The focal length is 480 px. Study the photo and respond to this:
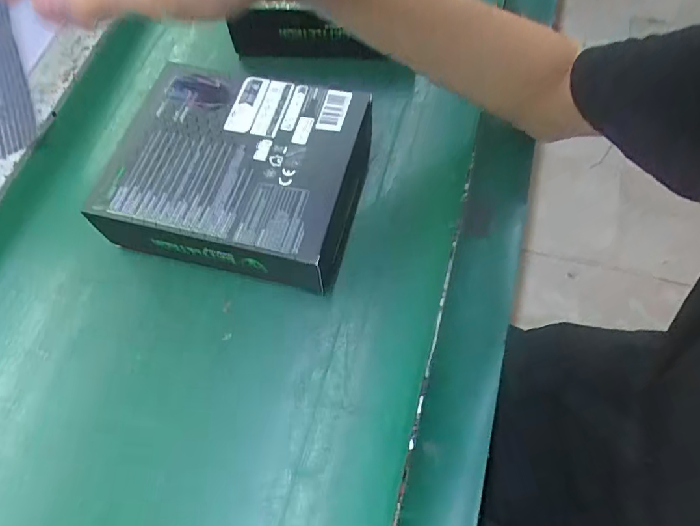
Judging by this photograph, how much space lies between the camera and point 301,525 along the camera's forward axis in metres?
0.314

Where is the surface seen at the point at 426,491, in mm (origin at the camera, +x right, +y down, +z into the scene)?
(50, 150, 314)

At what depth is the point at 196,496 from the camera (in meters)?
0.323

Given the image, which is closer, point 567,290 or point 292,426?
point 292,426

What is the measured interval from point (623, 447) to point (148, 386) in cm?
39.4

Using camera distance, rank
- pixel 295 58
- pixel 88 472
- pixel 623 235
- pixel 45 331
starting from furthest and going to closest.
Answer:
pixel 623 235 > pixel 295 58 > pixel 45 331 > pixel 88 472

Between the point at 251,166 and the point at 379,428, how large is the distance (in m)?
0.216

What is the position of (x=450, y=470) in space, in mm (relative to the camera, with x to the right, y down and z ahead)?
(66, 137, 317)

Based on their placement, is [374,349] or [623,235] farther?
[623,235]

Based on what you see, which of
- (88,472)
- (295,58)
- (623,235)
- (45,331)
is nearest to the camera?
(88,472)

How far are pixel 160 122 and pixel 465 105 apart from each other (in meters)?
0.275

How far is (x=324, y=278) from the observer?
37.1 cm

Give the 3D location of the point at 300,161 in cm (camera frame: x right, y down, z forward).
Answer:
(-3.8, -7.7, 36.5)

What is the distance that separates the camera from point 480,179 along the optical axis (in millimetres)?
391

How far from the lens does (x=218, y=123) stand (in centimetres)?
38.7

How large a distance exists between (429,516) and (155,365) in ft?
0.725

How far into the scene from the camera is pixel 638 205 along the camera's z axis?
1.107 metres

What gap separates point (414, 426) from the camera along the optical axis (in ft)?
1.115

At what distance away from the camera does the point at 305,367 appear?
0.353 m

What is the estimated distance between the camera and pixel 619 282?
3.774 feet

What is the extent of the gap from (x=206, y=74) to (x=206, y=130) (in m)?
0.055

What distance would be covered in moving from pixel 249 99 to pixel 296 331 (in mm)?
192

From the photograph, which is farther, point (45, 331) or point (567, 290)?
point (567, 290)
